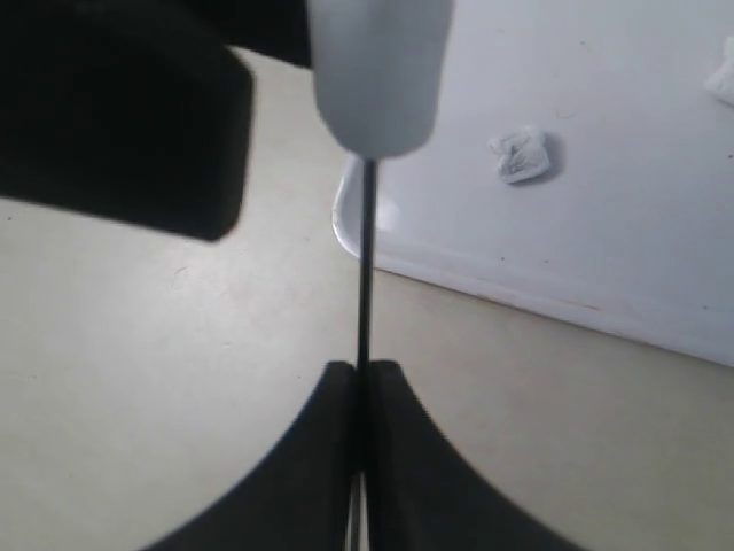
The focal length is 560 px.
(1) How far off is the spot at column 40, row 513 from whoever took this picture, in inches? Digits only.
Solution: 13.1
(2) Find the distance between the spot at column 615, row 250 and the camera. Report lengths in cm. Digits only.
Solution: 24.2
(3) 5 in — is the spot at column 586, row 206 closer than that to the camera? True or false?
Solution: False
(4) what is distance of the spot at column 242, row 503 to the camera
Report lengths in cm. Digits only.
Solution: 6.8
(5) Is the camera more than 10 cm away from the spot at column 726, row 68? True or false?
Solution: True
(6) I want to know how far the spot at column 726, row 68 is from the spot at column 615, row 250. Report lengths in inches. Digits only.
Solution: 3.5
